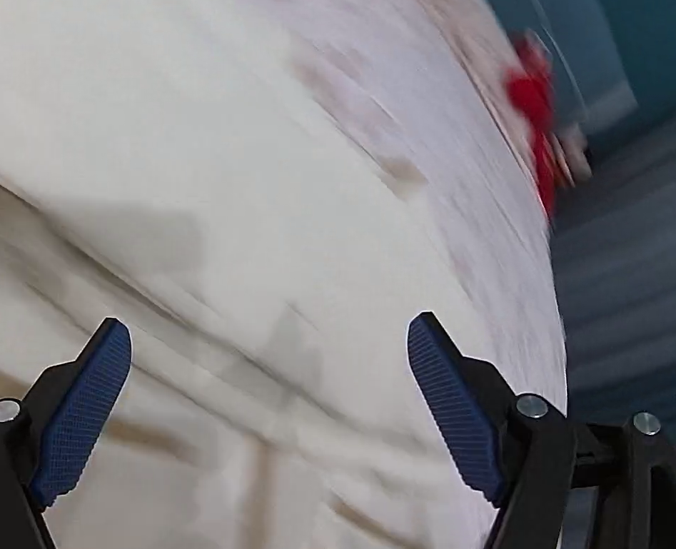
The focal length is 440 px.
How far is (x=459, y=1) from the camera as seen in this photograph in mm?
1081

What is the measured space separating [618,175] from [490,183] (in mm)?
1564

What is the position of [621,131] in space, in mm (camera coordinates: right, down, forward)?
(1537, -658, 1891)

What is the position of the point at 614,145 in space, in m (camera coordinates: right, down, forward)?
(1.524, -0.602, 1.967)

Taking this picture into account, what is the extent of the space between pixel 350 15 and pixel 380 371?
510 mm

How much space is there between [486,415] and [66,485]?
80 mm

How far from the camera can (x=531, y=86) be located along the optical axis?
4.219 feet

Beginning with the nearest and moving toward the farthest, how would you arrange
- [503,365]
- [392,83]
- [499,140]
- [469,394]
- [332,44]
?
[469,394], [332,44], [392,83], [503,365], [499,140]

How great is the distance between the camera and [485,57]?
119.1 cm

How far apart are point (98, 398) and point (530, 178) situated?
5.285 ft

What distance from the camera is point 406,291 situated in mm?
407

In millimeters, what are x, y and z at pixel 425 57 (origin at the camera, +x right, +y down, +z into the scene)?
(197, -443, 832)

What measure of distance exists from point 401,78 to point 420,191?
222 mm

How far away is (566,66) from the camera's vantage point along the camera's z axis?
1512 millimetres

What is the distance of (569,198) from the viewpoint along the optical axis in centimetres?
211.8

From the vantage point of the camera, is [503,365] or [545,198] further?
[545,198]

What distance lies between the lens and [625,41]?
4.697 feet

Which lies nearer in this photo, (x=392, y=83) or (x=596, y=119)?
(x=392, y=83)

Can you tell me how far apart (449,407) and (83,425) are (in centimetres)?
7.8

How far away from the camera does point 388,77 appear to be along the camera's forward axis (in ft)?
2.000

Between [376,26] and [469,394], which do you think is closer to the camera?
[469,394]

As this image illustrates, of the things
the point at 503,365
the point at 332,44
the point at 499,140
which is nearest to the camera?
the point at 332,44

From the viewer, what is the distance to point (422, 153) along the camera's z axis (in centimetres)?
62.8
